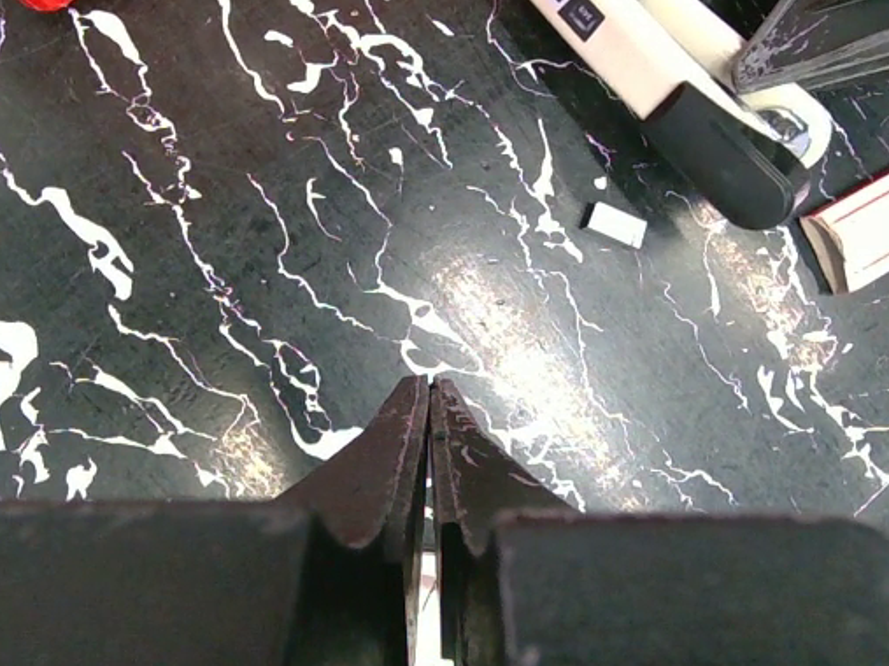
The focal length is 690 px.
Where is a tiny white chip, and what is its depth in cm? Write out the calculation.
Position in the image: (605, 221)
Edges: (587, 212), (644, 236)
Span in the image = √((644 - 587)² + (236 - 212)²) = 62 px
Physical span ≈ 2.8 cm
Distance = focal length × physical span / span in the image = 690 × 2.8 / 62 = 31.2 cm
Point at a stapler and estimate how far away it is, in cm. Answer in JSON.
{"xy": [661, 48], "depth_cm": 25.5}
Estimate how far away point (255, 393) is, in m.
0.276
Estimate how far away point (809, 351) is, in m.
0.315
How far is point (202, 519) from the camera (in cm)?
3.4
